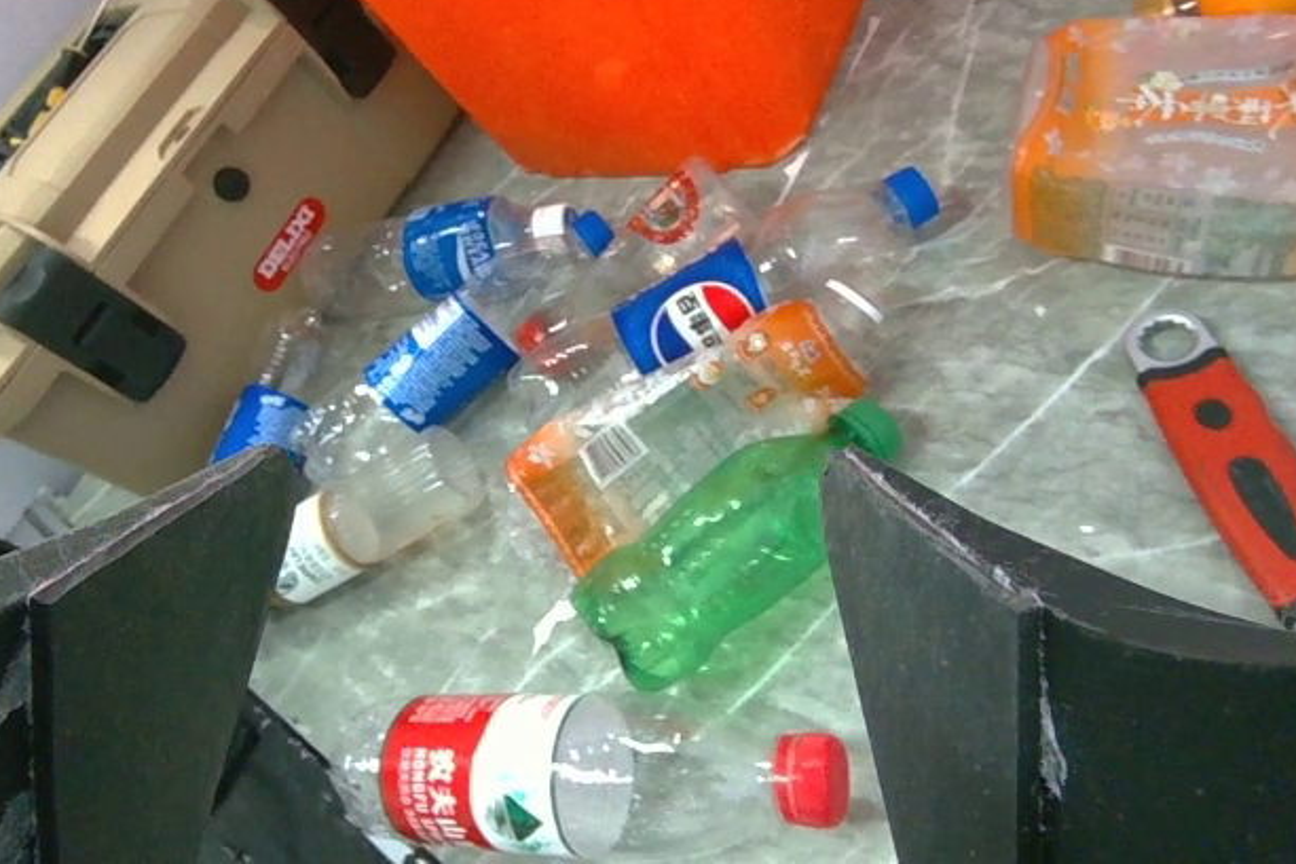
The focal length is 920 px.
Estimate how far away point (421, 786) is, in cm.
38.0
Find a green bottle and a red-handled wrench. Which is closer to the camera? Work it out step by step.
Green bottle: at (728, 552), depth ≈ 37.6 cm
Red-handled wrench: at (1237, 457), depth ≈ 33.5 cm
Comparison: 33.5 < 37.6
Closer: red-handled wrench
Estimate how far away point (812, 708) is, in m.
0.38
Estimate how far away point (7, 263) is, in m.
0.53
